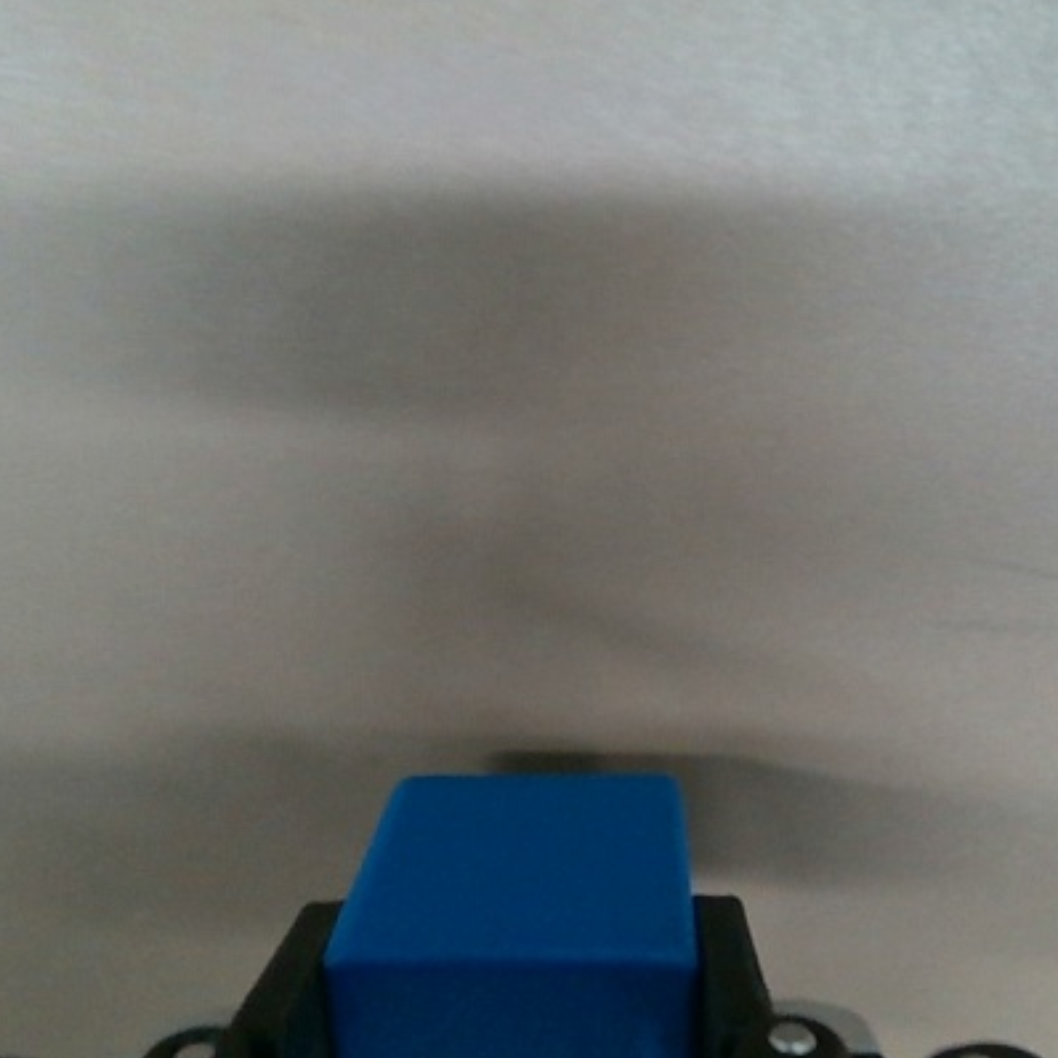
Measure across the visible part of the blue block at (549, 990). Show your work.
True span ~ 4.7 cm
Edges: (328, 990), (695, 990)
Span in the image = 695 - 328 = 367 px
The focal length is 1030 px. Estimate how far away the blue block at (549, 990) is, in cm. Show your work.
Depth = focal length * true span / span in the image = 1030 * 4.7 / 367 = 13.2 cm
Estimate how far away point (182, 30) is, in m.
0.154
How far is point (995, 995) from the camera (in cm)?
19.5
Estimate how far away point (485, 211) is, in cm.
15.8
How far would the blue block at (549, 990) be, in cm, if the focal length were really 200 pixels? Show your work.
Depth = focal length * true span / span in the image = 200 * 4.7 / 367 = 2.6 cm
